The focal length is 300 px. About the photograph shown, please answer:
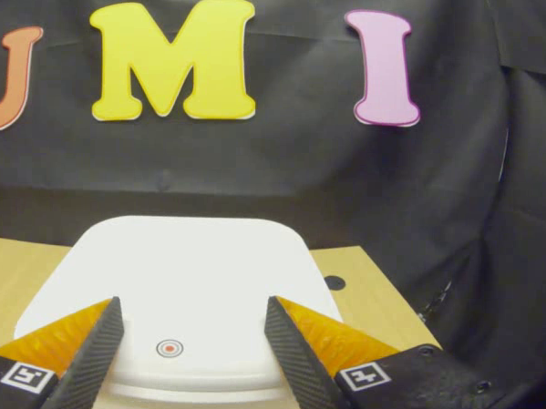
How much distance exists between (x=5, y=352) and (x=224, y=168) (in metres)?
0.56

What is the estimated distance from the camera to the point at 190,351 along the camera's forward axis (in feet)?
0.44

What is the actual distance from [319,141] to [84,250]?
51.7 centimetres

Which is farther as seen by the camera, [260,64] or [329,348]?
[260,64]

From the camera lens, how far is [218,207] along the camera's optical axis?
63.3 cm

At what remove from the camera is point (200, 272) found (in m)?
0.20

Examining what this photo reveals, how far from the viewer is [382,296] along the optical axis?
1.969ft

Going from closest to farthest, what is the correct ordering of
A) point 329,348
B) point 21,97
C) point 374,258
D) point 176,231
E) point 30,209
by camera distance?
1. point 329,348
2. point 176,231
3. point 21,97
4. point 30,209
5. point 374,258

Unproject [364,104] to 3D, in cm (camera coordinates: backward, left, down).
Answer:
(-57.4, -20.8, -23.3)

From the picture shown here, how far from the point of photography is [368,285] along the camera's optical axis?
0.64m

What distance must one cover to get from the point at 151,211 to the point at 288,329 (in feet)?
1.83

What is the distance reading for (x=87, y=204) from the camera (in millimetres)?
567

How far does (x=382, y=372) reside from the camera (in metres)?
0.08

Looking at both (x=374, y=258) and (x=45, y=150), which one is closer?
(x=45, y=150)

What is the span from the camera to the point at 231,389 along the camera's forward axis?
119 mm

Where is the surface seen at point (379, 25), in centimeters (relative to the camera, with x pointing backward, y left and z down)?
(-50.6, -27.6, -43.0)

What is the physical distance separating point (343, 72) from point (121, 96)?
468 mm

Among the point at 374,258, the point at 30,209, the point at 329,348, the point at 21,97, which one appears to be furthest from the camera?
the point at 374,258

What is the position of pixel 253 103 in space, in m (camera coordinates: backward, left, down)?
(-0.557, 0.031, -0.230)

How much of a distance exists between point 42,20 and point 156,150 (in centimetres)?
46.9

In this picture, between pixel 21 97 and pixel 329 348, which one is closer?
pixel 329 348

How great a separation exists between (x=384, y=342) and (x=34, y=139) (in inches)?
34.78

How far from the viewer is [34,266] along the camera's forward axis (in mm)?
498
